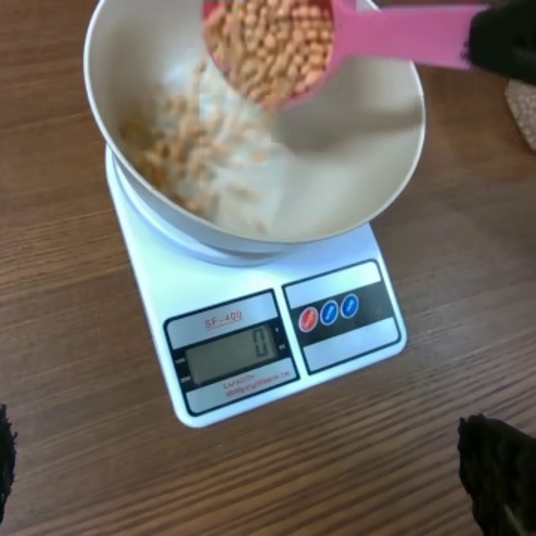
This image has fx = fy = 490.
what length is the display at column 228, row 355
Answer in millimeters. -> 49 mm
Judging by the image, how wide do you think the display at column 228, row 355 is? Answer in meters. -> 0.02 m
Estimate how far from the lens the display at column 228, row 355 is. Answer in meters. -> 0.27 m
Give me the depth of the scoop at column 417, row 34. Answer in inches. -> 7 in
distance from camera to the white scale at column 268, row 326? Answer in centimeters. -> 28 cm
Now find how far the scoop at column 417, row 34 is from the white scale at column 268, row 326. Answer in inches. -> 7 in
